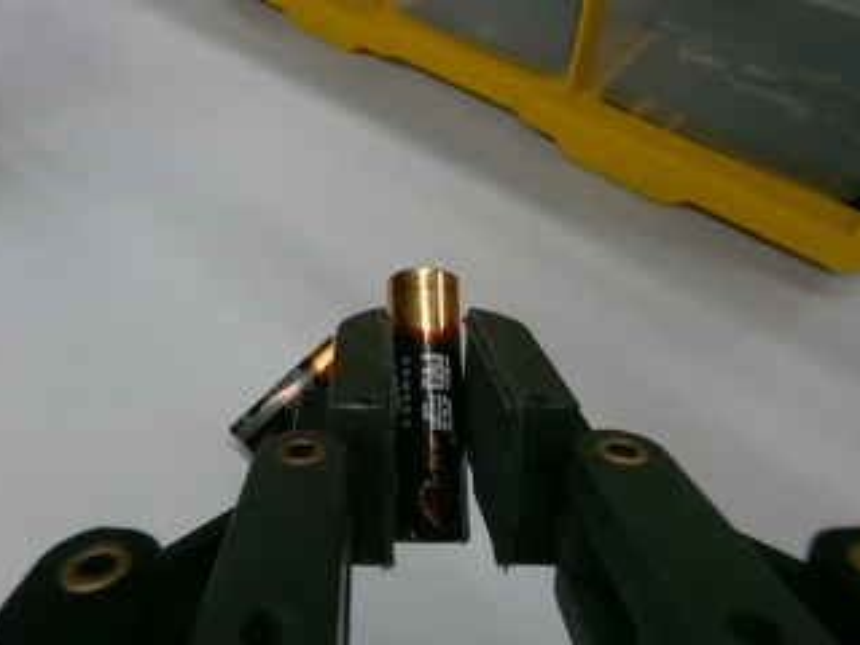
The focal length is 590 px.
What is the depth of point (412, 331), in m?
0.095
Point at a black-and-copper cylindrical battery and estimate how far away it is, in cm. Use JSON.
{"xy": [423, 313], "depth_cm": 9.5}
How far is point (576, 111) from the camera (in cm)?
25.2
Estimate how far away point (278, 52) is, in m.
0.339
